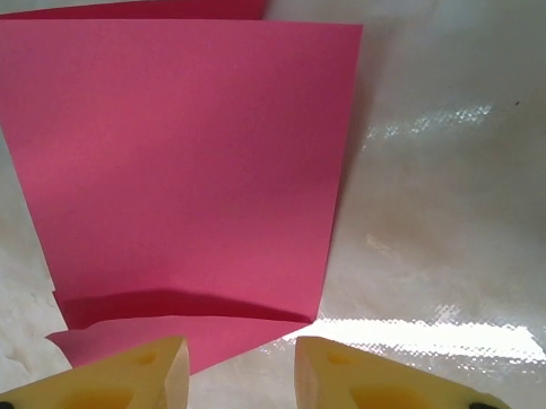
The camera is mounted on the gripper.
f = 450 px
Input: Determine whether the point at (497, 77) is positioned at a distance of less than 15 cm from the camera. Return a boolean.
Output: True
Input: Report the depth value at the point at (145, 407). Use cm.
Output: 6.3 cm
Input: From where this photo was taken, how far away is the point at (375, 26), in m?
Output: 0.125 m
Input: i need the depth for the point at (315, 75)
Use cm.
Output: 12.1 cm
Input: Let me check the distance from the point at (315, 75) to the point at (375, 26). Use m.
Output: 0.023 m
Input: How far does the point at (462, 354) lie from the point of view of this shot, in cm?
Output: 13.2 cm
